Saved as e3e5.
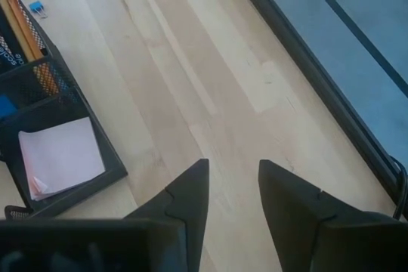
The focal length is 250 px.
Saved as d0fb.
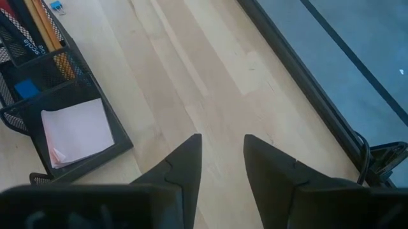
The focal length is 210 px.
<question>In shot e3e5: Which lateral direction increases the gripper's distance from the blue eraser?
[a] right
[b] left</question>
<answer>[a]</answer>
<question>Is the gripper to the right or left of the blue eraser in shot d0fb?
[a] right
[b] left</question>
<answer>[a]</answer>
